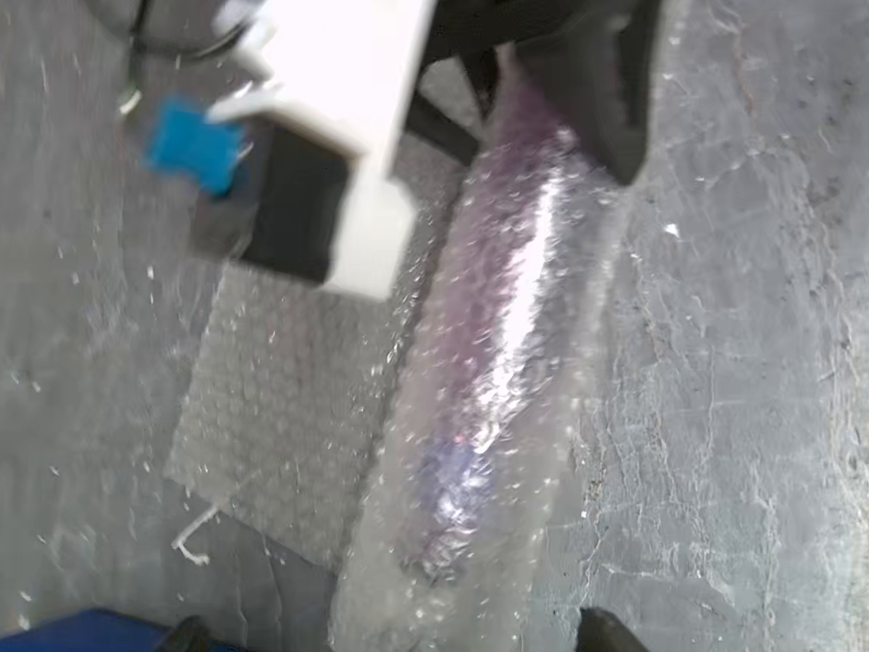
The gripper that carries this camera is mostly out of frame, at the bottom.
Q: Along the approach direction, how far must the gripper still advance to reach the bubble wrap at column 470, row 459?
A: 0.077 meters
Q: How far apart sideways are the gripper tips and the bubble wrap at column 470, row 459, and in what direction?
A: right: 0.026 meters
